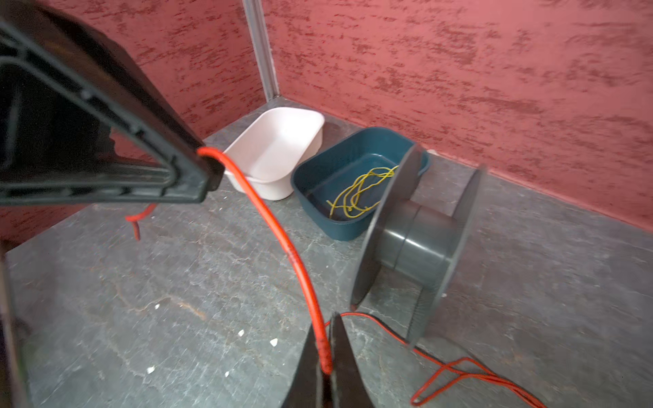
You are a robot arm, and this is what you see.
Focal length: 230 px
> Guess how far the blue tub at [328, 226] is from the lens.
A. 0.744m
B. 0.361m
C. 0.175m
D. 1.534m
B. 0.361m
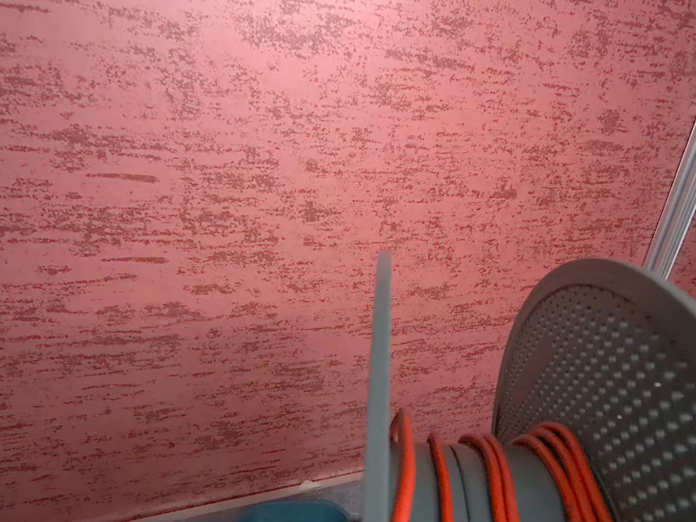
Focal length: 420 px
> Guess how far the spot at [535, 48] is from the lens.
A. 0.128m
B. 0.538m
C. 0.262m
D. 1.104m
B. 0.538m
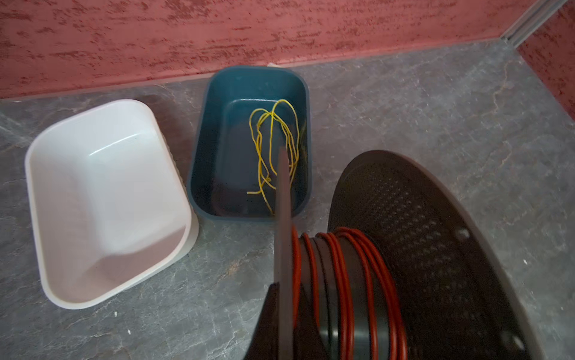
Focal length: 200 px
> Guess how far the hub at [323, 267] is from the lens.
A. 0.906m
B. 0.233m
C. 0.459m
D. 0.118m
D. 0.118m
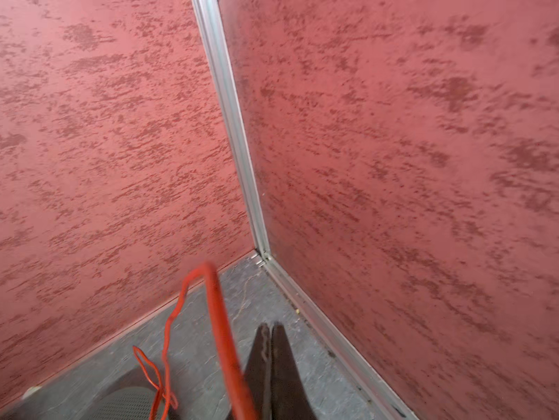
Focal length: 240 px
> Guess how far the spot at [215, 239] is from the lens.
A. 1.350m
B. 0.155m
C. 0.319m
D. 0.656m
D. 0.656m
